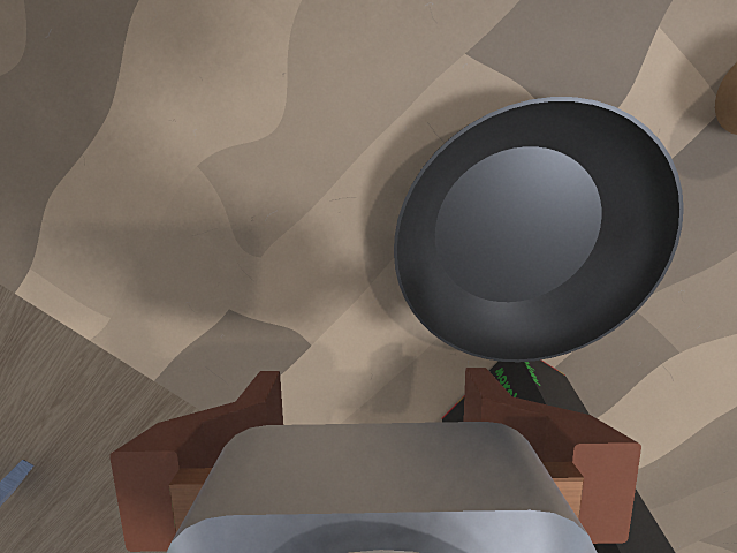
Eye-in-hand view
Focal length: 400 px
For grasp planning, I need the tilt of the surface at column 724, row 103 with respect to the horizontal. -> 90 degrees
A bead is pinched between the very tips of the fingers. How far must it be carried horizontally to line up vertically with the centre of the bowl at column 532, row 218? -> 7 cm
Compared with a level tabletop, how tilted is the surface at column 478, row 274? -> 0 degrees
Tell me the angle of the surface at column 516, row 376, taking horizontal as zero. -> 90 degrees
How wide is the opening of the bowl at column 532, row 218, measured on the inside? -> 10 cm
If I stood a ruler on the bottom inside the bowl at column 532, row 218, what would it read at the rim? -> 2 cm
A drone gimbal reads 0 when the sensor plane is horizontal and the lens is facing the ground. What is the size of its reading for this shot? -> 25 degrees
